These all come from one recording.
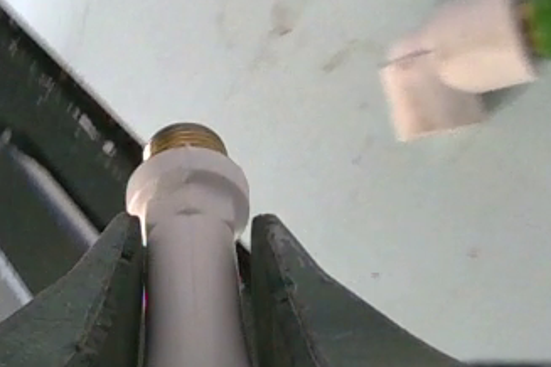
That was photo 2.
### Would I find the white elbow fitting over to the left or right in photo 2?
right

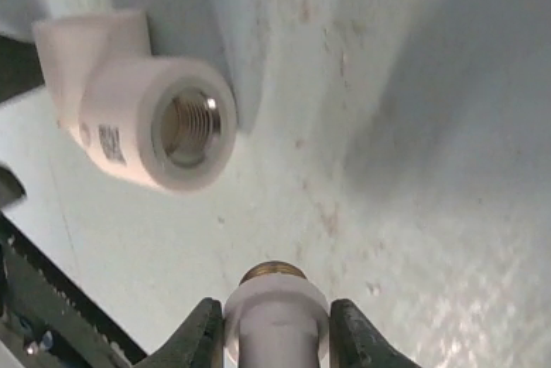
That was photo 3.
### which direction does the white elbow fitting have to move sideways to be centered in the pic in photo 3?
right

